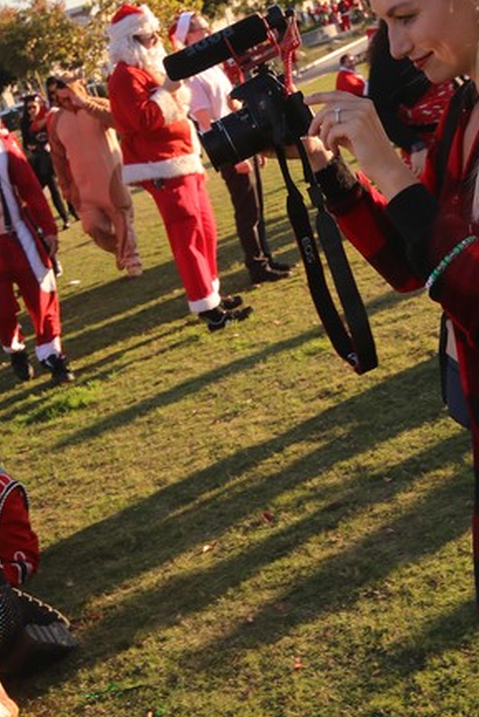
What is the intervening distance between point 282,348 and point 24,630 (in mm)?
3500

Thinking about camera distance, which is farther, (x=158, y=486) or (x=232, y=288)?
(x=232, y=288)

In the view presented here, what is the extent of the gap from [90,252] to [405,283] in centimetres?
1284

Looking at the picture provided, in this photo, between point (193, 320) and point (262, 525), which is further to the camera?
point (193, 320)

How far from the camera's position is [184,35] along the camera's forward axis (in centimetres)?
950

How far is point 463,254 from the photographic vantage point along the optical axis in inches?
71.0

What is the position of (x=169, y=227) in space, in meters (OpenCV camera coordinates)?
(-0.50, -0.96, 8.30)

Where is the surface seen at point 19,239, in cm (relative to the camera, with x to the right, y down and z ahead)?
(-158, -86, 831)

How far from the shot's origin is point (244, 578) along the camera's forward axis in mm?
4665

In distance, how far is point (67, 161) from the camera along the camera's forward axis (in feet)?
37.8

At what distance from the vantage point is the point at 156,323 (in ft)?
31.5

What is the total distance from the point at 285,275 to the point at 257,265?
10.6 inches

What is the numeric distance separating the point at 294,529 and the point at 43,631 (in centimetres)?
111

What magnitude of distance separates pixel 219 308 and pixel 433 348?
2.48 m

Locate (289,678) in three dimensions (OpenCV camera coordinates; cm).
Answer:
(17, 108, 388)

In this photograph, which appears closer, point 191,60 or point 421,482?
point 191,60

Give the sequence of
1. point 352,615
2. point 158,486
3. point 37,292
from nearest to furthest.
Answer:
point 352,615 → point 158,486 → point 37,292

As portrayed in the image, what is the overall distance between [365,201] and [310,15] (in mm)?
57549

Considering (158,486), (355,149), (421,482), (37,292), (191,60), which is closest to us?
(355,149)

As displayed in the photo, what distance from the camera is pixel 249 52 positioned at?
3.07 m

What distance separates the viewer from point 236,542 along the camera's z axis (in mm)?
5010

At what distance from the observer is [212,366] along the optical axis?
7.76m

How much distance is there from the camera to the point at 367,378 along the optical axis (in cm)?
642
